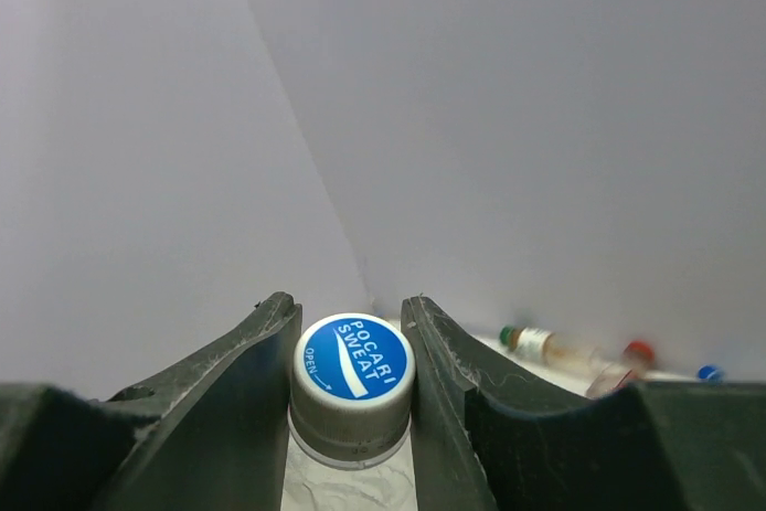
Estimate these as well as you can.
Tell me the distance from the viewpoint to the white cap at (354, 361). Maybe 120 mm.
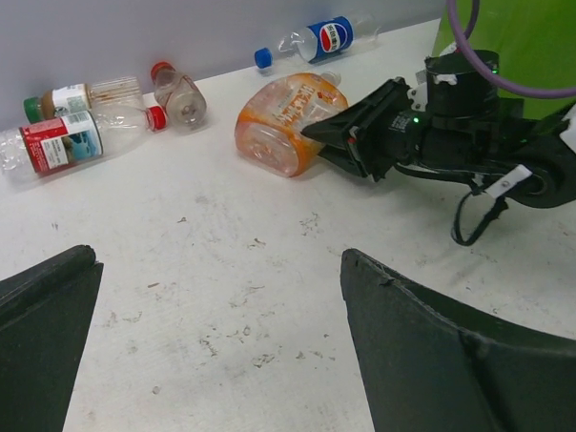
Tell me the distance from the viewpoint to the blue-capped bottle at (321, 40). Maybe 678 mm.
